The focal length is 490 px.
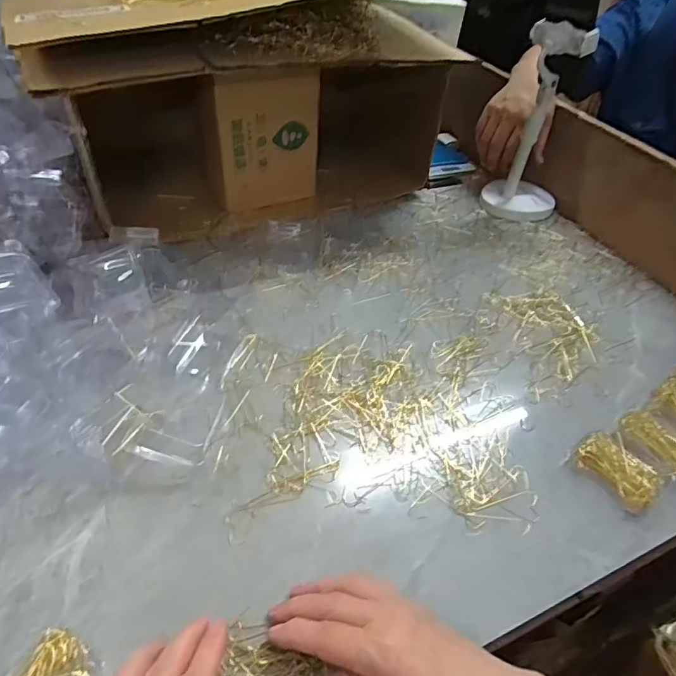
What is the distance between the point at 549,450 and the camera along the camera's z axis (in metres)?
0.47

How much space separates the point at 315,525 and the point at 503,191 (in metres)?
0.67

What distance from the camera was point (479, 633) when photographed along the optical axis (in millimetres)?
361

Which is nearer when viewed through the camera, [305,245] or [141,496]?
[141,496]

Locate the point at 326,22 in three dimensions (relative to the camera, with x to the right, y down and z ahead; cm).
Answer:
(-1.3, -37.6, 57.9)

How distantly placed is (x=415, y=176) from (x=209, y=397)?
20.63 inches

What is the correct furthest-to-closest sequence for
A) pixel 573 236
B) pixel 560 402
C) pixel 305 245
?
pixel 573 236 → pixel 305 245 → pixel 560 402

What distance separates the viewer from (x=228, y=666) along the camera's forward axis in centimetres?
31.9

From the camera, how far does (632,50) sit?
1.06 meters

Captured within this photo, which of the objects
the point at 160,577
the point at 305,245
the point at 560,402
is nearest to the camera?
the point at 160,577

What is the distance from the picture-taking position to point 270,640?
12.86 inches

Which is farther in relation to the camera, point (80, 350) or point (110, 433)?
point (80, 350)

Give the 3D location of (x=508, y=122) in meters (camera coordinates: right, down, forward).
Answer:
(0.278, -0.351, 0.794)

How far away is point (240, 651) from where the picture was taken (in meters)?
0.33

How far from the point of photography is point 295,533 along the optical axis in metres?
0.39

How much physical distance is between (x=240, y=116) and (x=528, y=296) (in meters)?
0.46

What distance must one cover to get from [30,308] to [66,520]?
206 mm

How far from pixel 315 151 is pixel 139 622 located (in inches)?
25.06

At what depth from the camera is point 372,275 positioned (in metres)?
0.66

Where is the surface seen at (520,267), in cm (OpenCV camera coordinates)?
(26.6, -10.3, 71.1)

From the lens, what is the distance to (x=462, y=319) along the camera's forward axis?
0.61 metres

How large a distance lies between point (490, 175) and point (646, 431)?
0.53 meters
